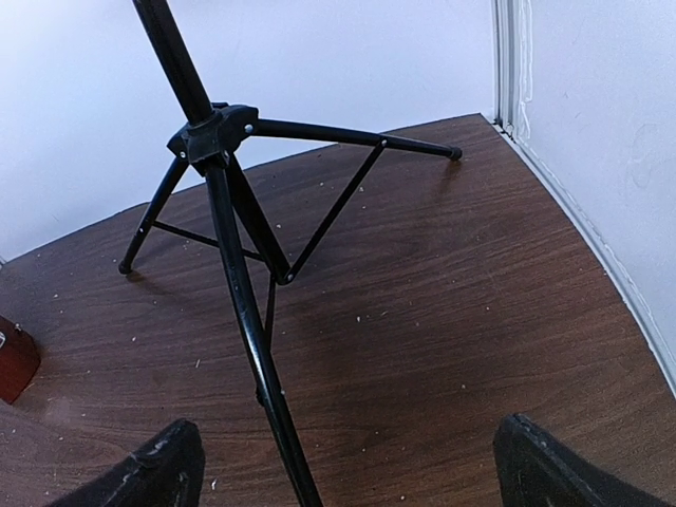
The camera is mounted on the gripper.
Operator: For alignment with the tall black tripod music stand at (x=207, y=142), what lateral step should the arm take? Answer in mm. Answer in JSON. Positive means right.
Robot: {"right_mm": -86}
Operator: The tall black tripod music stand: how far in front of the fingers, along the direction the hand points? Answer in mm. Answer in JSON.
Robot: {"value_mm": 154}
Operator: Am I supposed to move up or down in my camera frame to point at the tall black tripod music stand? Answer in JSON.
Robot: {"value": "up"}
